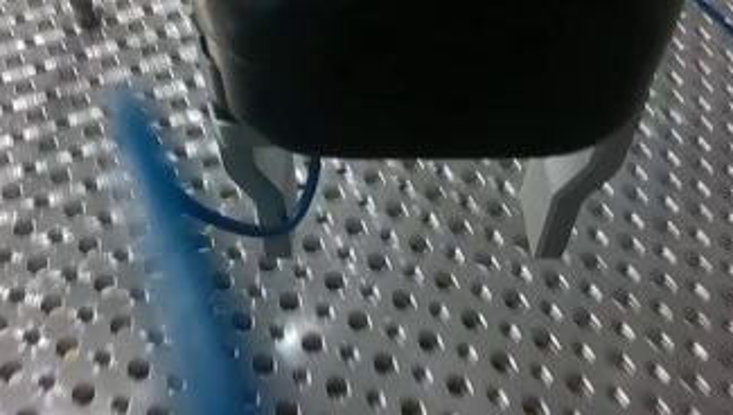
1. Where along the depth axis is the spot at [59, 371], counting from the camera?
Maybe 24.5 centimeters.
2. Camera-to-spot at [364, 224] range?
About 28.9 centimeters.
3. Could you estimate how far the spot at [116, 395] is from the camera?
Depth: 24.1 centimeters.
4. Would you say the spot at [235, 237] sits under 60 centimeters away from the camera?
Yes.
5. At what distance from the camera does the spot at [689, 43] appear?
Roughly 37.3 centimeters from the viewpoint.
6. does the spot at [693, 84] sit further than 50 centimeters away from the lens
No.
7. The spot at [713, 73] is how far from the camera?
Somewhere near 36.0 centimeters.
